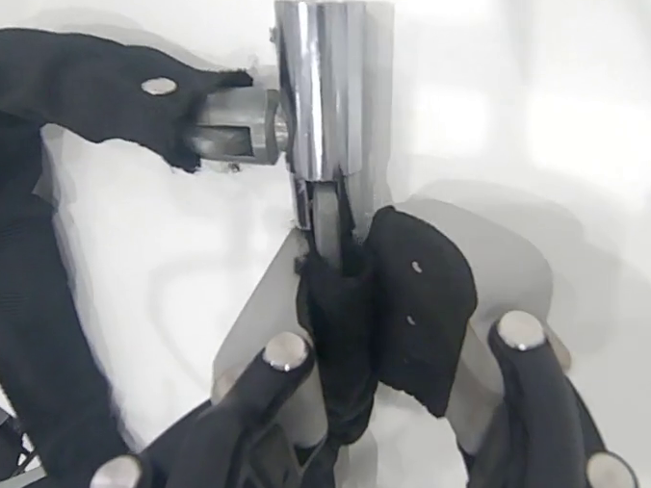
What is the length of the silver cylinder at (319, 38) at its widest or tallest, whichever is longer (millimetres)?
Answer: I'd put the silver cylinder at (319, 38) at 33 mm.
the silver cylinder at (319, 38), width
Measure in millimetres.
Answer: Something like 16 mm.
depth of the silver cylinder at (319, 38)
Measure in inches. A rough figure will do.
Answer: Its depth is about 3 in.
